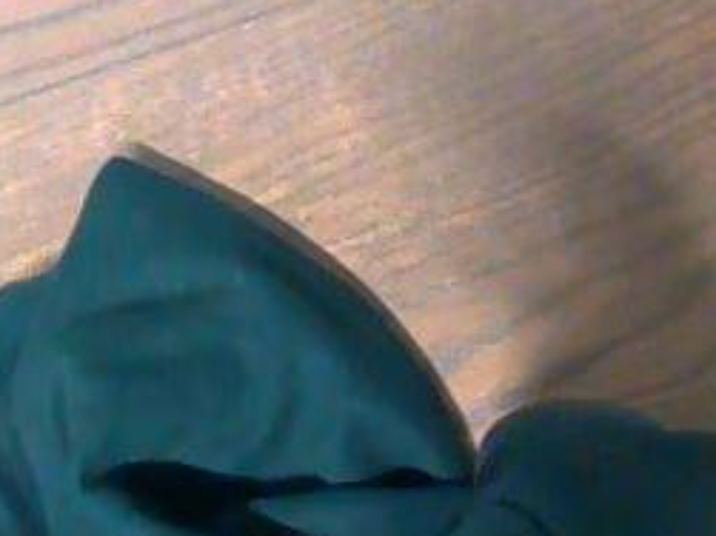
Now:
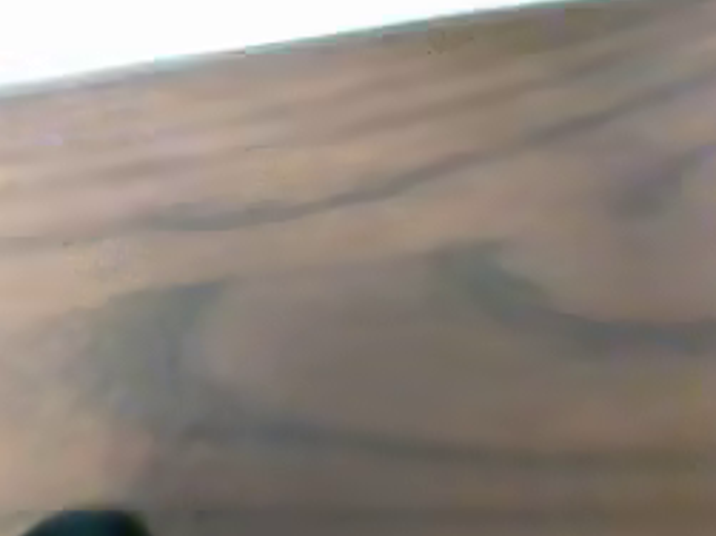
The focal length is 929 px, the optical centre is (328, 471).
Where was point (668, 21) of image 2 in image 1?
out of view
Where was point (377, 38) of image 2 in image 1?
out of view
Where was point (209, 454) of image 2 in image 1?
out of view
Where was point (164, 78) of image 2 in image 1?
out of view
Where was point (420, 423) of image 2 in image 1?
out of view
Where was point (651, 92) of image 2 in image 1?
out of view
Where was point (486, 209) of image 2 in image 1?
out of view
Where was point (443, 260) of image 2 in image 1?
out of view
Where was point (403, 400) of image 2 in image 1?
out of view
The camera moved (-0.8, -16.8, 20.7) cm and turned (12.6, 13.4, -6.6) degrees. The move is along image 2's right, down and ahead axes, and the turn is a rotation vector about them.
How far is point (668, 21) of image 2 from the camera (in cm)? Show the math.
Same point in image 1: out of view, so can't triangulate
Depth ~ 22.4 cm
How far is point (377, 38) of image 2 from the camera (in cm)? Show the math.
Same point in image 1: out of view, so can't triangulate
Depth ~ 22.5 cm
